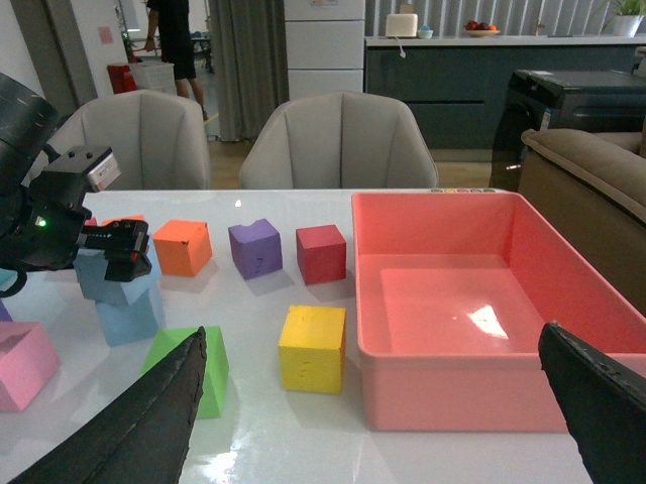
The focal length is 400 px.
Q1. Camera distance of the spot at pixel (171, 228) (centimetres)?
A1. 59cm

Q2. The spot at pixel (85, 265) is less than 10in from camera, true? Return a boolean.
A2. false

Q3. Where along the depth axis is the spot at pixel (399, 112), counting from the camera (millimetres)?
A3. 1023mm

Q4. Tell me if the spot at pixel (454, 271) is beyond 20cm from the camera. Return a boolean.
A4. true

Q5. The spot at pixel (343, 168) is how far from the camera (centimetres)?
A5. 107cm

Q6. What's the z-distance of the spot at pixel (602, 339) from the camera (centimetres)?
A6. 39cm

